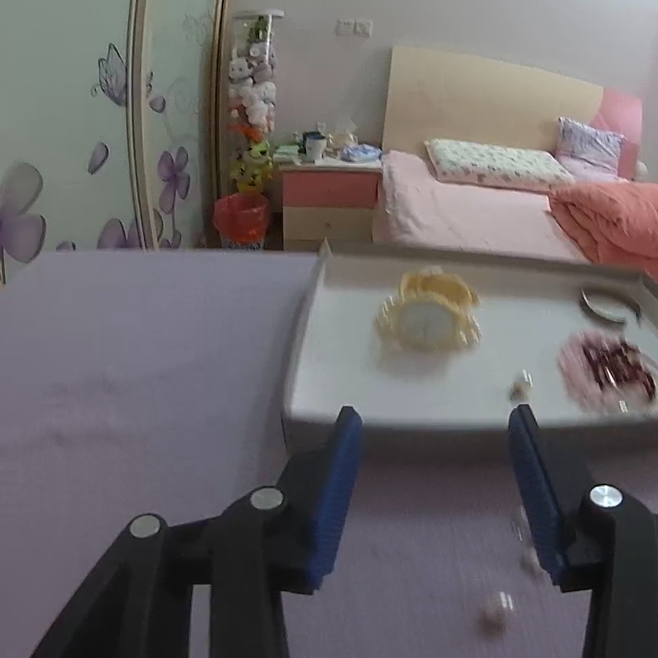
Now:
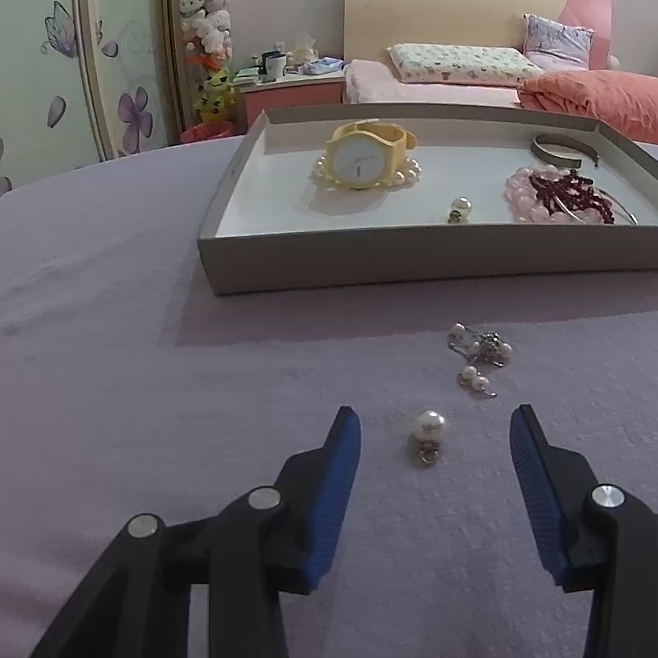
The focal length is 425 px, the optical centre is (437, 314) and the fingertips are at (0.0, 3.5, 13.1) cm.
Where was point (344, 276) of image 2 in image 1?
[421, 458]
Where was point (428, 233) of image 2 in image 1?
[505, 431]
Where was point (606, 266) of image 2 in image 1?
[649, 445]
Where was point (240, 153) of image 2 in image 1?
[308, 293]
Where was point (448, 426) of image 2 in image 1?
[512, 607]
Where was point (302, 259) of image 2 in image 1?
[387, 443]
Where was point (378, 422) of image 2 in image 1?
[451, 600]
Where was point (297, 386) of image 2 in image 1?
[378, 564]
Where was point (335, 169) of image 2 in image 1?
[401, 328]
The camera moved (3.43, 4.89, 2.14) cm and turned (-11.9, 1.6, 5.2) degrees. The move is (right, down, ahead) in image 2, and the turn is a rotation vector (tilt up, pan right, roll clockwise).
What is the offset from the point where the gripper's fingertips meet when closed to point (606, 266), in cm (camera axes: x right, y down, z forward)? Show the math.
Match in image 1: (649, 445)
Lens distortion: too large to triangulate
Depth by eye ~ 23.1 cm
Right of the camera ~ 9.8 cm
Down from the camera ~ -2.8 cm
From the fingertips = (right, down, depth) - fingertips = (9.8, -2.8, 23.1) - (0.0, 3.5, 13.1) = (9.8, -6.3, 10.0) cm
Would the fingertips close on that exact spot? no
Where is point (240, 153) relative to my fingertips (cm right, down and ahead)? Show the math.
Match in image 1: (308, 293)
Lens distortion: too large to triangulate
Depth by eye ~ 25.3 cm
Right of the camera ~ -13.4 cm
Down from the camera ~ -11.0 cm
From the fingertips = (right, down, depth) - fingertips = (-13.4, -11.0, 25.3) - (0.0, 3.5, 13.1) = (-13.4, -14.5, 12.2) cm
Would the fingertips close on that exact spot? no
